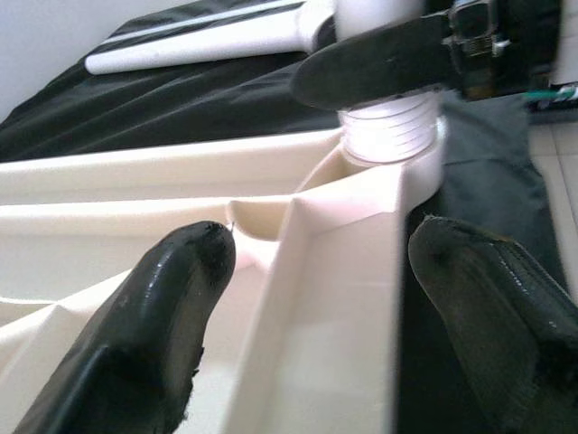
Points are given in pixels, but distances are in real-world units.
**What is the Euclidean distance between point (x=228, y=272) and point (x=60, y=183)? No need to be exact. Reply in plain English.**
Just about 26 centimetres.

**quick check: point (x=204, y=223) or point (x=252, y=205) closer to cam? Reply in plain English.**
Looks like point (x=204, y=223).

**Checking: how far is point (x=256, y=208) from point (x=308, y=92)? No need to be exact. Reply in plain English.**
6 centimetres or so.

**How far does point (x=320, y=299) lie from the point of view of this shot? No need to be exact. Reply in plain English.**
Roughly 16 centimetres from the viewpoint.

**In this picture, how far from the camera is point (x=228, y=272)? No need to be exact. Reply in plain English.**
Around 10 centimetres.

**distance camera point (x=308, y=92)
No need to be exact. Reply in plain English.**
I'd estimate 16 centimetres.

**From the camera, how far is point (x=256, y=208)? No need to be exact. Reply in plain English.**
I'd estimate 19 centimetres.

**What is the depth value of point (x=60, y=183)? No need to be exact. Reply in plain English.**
I'd say 29 centimetres.

